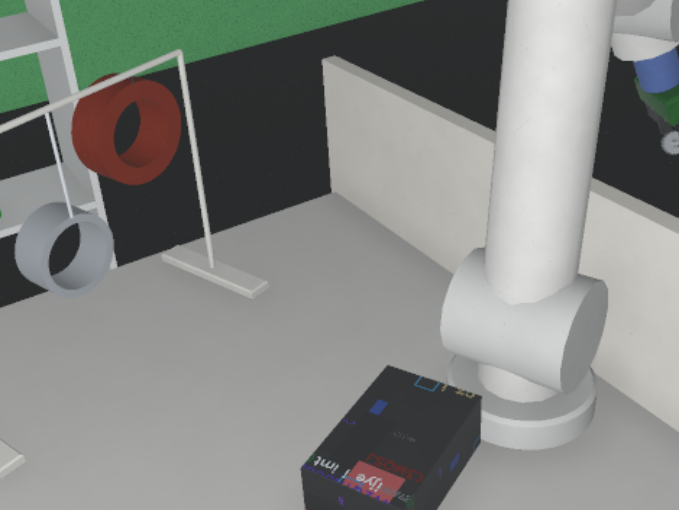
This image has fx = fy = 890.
Find the depth of the box seen at (393,460).
Answer: 29.5 inches from the camera.
Let me know the depth of pixel (401,270).
Answer: It's about 43.2 inches away.
So how far away from us is pixel (86,194) in this picture?
Answer: Its depth is about 64.4 inches.
Tell me how far into the scene pixel (116,173) sits, measured from the camera.
Answer: 36.9 inches, roughly.
Guess how far pixel (359,506) is from the lens.
Answer: Approximately 28.7 inches.
